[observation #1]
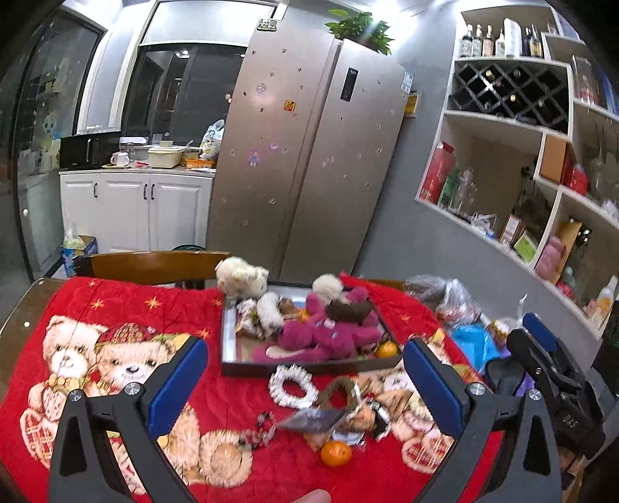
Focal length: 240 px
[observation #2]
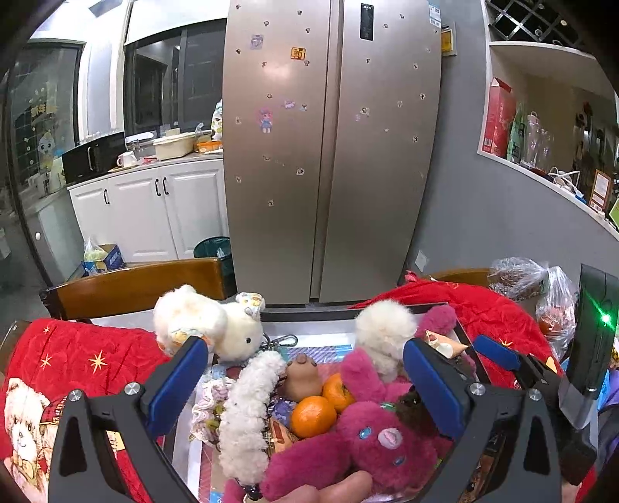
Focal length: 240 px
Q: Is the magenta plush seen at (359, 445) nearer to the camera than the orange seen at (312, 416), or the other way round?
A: magenta plush
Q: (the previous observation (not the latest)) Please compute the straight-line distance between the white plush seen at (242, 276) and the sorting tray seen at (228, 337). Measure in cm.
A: 10.4
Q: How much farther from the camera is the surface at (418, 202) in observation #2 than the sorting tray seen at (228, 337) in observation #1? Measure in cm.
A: 65.2
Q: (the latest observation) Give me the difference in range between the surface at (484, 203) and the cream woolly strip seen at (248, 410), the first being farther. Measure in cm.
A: 55.2
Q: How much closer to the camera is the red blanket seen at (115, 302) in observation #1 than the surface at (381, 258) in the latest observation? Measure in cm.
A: 84.0
